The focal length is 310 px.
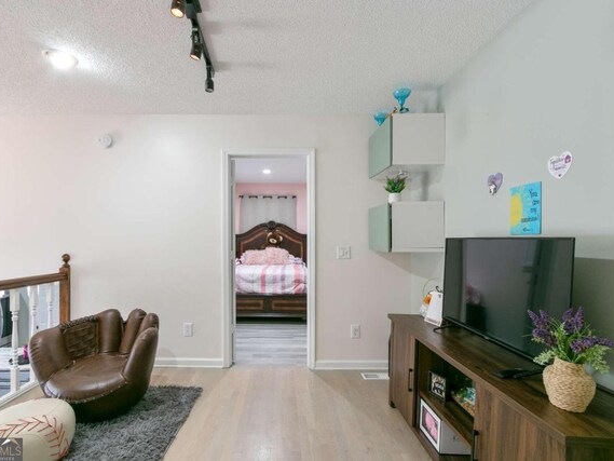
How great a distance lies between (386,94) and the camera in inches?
104

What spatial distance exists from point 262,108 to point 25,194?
246 cm

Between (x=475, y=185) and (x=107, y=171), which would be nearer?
(x=475, y=185)

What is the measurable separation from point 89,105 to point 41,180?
2.99ft

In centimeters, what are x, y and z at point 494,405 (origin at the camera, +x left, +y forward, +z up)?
(-74, 127, -69)

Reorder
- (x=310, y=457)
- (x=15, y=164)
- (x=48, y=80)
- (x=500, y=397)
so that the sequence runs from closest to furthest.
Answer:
(x=500, y=397) < (x=310, y=457) < (x=48, y=80) < (x=15, y=164)

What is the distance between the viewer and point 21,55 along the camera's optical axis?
6.53 ft

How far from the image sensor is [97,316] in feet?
8.30

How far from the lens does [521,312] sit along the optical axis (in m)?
1.39

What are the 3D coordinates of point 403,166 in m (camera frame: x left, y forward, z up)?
(-0.76, 2.51, 0.51)

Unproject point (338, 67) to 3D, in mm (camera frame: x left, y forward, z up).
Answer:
(-216, 2204, 1143)

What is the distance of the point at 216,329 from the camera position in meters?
3.03

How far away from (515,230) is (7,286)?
11.2 ft

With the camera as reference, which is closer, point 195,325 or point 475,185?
point 475,185

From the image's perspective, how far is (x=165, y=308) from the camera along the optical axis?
9.90 ft

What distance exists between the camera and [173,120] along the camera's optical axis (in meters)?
3.01

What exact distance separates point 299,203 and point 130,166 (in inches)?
160

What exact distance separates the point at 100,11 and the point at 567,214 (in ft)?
8.10

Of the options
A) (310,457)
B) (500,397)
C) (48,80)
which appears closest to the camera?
(500,397)

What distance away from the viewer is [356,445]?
6.33 feet

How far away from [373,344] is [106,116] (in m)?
3.41

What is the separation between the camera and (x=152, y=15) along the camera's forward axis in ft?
5.43

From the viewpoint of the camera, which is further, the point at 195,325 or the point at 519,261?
the point at 195,325
